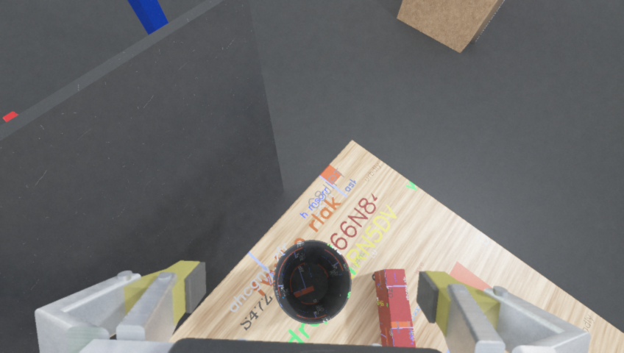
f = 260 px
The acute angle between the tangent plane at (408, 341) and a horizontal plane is 0°.
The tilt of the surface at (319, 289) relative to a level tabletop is 0°.
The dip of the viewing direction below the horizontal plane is 66°.
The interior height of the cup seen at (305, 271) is 13 centimetres.
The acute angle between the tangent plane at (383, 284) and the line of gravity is 2°.
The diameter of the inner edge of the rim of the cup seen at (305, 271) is 8 centimetres.
